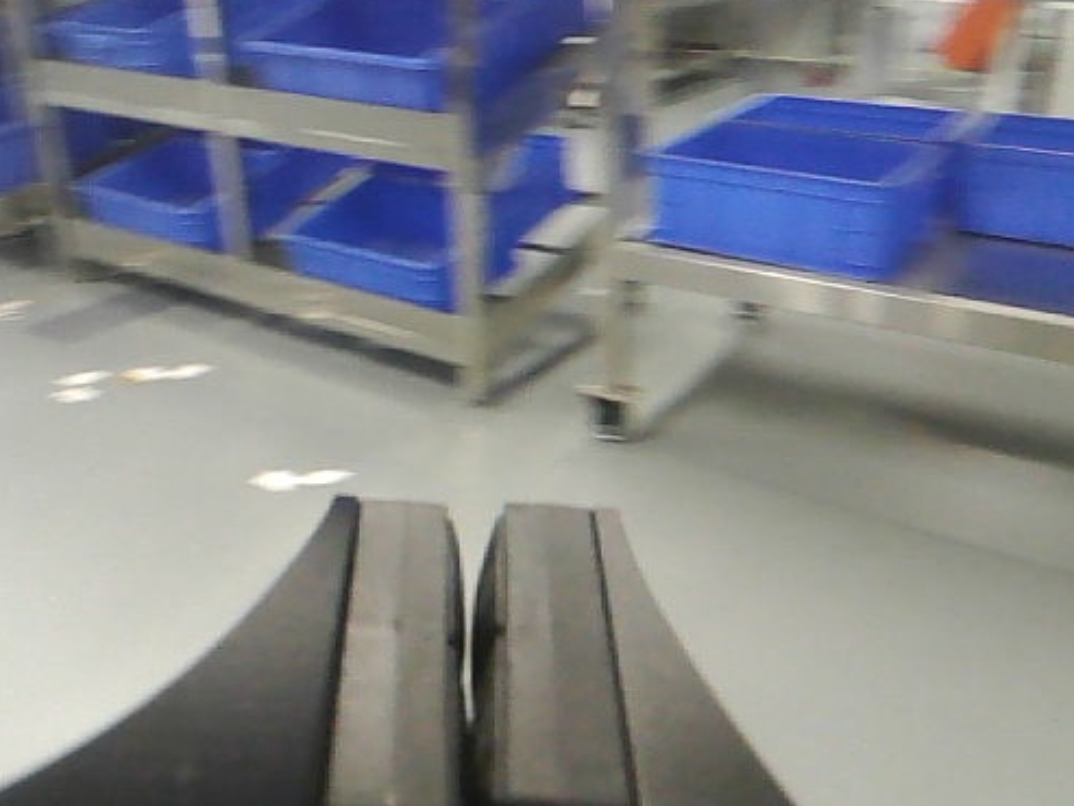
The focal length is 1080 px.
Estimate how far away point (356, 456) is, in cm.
188.7
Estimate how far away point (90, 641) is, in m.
1.461
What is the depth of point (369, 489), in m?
1.789
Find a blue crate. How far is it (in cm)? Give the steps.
Pixel: (841, 203)
Endpoints: (654, 183), (935, 216)
Size in the image = √((935 - 654)² + (216 - 183)²) = 283 px
Physical size ≈ 46.9 cm
Distance from the camera = focal length · physical size / size in the image = 1080 · 46.9 / 283 = 179.0 cm
